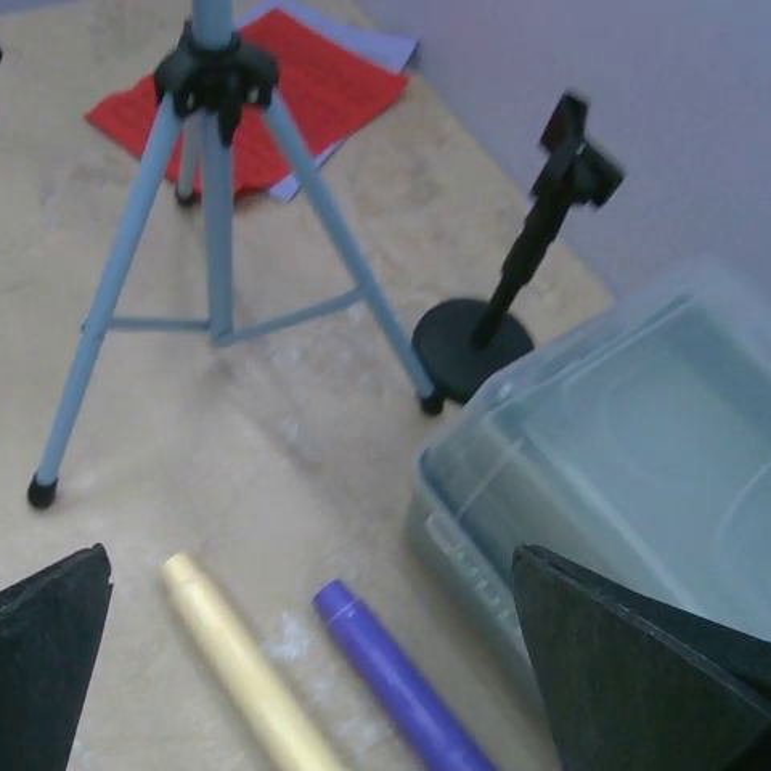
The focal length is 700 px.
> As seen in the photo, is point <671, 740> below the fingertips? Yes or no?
yes
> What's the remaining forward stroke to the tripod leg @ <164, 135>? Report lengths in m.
0.270 m
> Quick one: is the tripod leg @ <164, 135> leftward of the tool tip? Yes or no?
yes
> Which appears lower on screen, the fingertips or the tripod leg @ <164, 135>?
the fingertips
